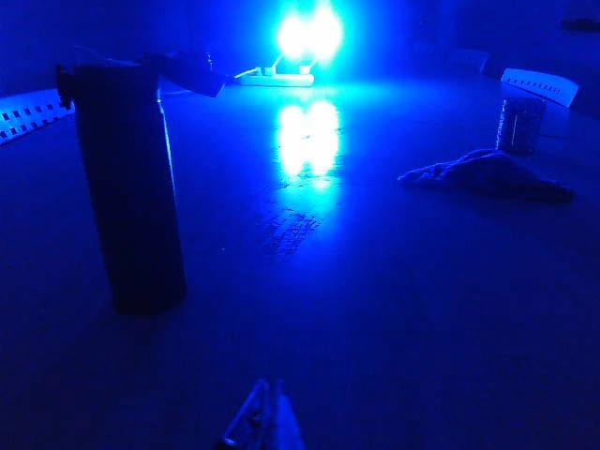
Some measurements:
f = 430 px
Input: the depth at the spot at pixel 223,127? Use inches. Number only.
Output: 42
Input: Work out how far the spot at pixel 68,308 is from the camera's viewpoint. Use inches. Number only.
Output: 15
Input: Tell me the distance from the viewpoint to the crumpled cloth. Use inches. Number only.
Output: 26
